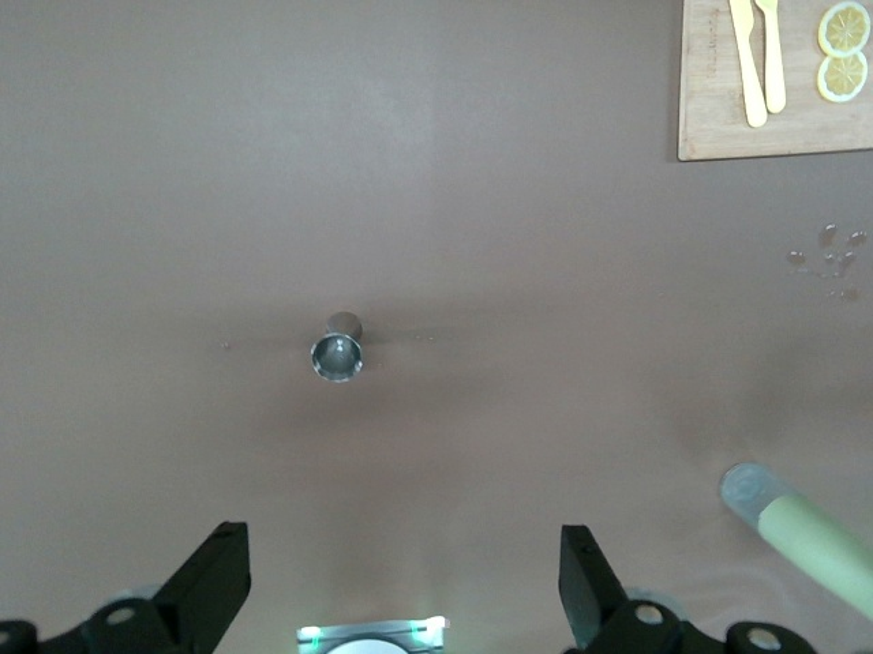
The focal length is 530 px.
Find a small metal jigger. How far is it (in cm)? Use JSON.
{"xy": [337, 356], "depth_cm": 52.6}
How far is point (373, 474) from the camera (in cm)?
65.9
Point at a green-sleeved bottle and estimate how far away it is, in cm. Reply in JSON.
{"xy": [806, 538], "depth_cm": 59.5}
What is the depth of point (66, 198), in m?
0.537
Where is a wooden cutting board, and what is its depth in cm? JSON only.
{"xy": [709, 82], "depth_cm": 57.0}
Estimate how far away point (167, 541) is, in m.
0.648
